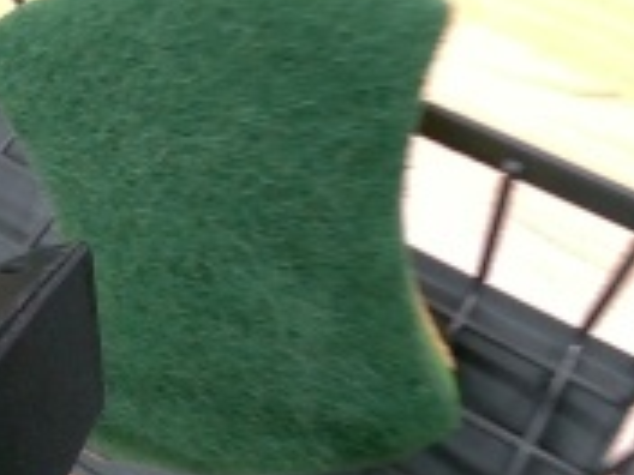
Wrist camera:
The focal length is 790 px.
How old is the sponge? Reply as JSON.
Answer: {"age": null, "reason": "can't tell from the photo"}
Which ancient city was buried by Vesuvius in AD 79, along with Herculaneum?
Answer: Pompeii
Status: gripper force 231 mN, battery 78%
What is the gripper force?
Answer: 231 mN
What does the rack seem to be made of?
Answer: It seems to be made of dark coated metal wire.
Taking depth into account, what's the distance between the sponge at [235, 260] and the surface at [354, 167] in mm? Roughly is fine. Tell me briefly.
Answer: Approximately 27 mm.
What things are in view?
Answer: A green scouring sponge, a dark wire rack or basket, a black gripper part
